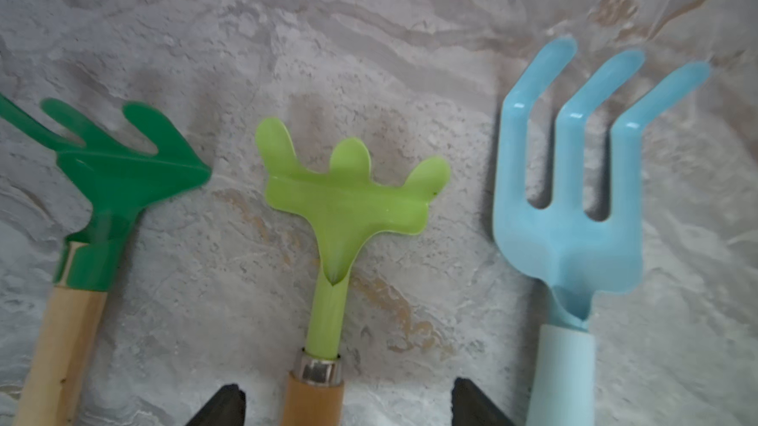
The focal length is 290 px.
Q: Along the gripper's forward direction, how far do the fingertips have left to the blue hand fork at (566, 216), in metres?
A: 0.050 metres.
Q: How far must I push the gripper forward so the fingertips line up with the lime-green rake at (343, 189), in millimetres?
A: 53 millimetres.
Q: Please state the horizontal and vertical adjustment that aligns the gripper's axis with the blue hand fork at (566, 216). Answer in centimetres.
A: Right by 9.5 centimetres and up by 3.7 centimetres.
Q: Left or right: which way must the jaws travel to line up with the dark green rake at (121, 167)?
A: Left.
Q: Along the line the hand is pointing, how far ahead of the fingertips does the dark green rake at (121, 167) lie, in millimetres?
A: 59 millimetres.
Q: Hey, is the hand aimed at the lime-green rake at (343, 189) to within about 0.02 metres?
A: No.
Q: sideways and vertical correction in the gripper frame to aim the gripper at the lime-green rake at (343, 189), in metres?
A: Left by 0.001 metres and up by 0.048 metres.
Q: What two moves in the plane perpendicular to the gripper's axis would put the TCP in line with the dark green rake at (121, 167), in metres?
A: Left by 0.096 metres and up by 0.055 metres.
